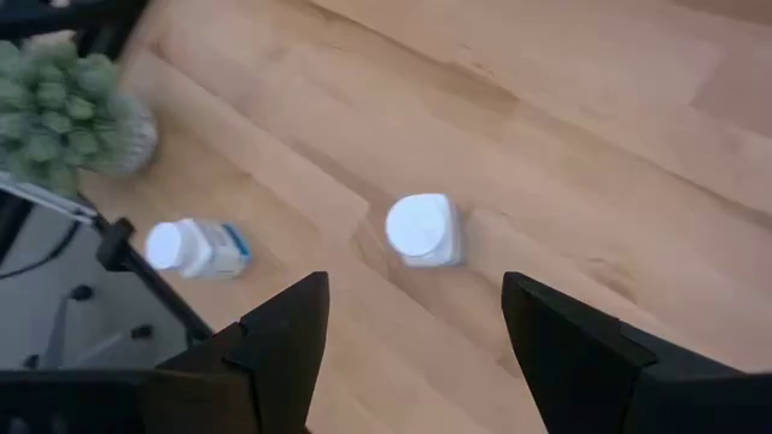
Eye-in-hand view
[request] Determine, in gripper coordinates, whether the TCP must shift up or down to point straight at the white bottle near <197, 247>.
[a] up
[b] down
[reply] [b] down
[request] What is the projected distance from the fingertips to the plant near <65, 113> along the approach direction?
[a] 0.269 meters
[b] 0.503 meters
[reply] [a] 0.269 meters
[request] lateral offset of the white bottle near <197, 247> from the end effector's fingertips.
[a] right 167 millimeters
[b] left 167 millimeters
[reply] [b] left 167 millimeters
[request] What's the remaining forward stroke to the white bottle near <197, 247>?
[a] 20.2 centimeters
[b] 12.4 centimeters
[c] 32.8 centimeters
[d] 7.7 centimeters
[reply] [a] 20.2 centimeters
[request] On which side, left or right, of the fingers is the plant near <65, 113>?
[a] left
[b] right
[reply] [a] left
